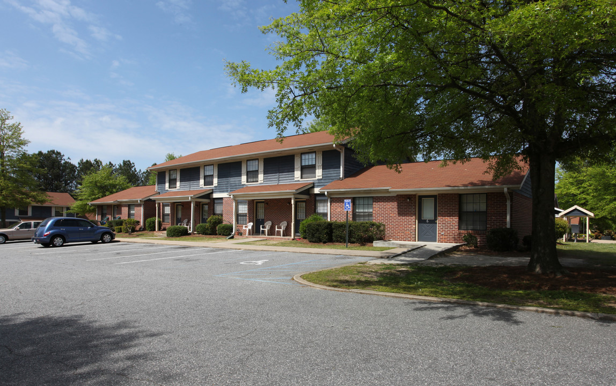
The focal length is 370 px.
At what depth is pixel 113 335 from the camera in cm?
488

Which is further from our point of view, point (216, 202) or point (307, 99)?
point (216, 202)

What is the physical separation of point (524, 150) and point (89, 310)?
11399mm

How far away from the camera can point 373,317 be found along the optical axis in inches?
232

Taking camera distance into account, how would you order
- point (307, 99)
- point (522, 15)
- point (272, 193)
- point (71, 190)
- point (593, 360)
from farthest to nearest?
point (71, 190) > point (272, 193) > point (307, 99) > point (522, 15) > point (593, 360)

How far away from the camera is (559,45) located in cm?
677

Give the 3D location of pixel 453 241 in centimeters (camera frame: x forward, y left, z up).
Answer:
(1792, -703, -235)

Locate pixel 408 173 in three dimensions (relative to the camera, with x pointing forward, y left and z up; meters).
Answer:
(21.34, -5.77, 1.13)

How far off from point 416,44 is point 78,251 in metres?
17.5

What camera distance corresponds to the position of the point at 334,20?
8344 mm

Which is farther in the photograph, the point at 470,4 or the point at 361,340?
the point at 470,4

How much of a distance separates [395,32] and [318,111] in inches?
126

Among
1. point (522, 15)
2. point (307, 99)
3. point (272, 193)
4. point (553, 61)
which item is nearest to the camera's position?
point (522, 15)

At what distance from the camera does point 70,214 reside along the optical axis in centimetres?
5788

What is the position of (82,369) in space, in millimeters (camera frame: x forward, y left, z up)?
(3822, 2326, -1821)

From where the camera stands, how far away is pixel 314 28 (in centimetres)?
902

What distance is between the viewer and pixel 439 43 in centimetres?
833

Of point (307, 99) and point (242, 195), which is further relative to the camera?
point (242, 195)

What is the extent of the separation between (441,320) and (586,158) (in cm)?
900

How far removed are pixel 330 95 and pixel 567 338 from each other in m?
7.07

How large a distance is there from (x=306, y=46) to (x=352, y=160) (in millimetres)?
14462

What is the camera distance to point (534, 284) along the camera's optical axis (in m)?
8.31

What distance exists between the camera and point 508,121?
9844 millimetres
